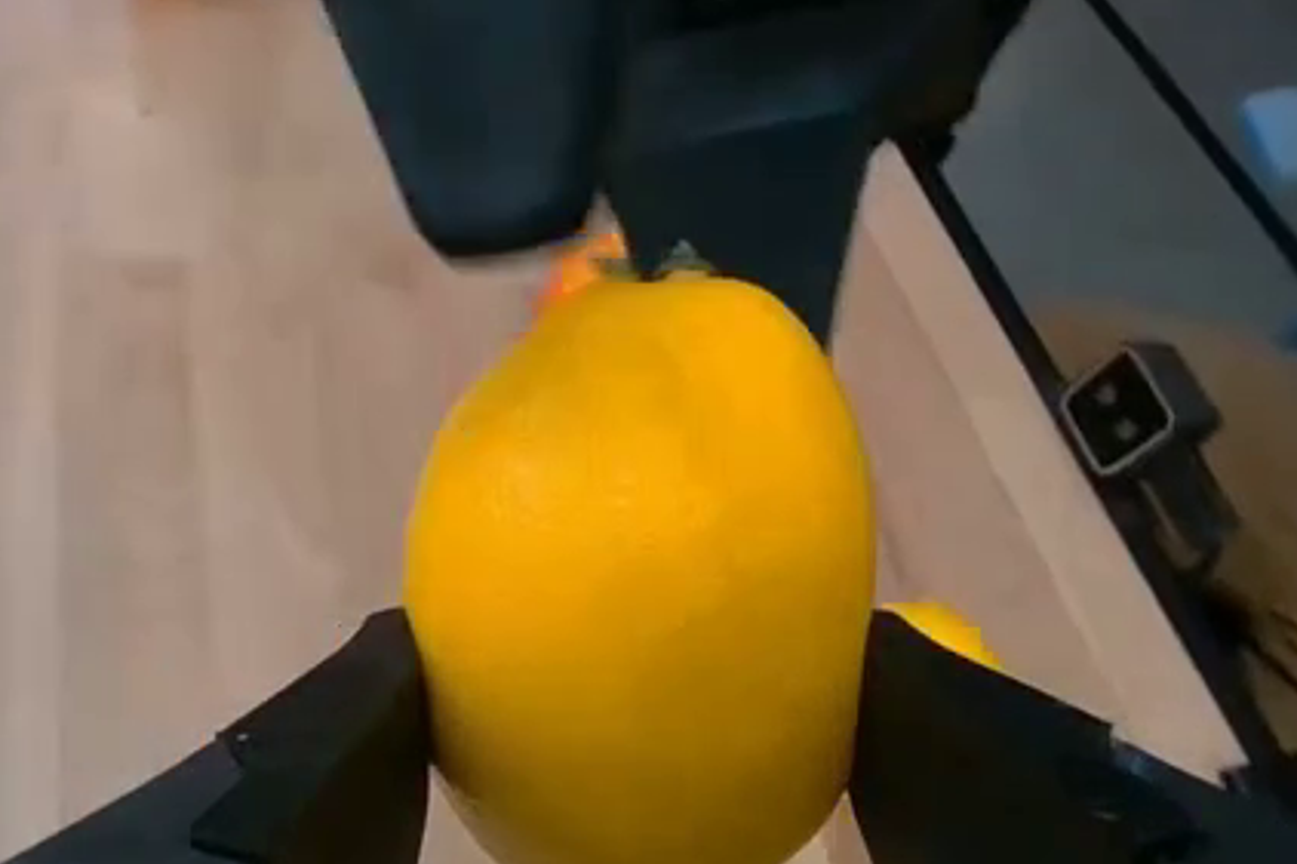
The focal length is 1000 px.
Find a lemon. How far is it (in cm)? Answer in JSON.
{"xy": [637, 591], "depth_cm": 8.5}
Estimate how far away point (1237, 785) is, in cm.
37.0
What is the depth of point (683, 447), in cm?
8.6
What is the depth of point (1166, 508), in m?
0.414
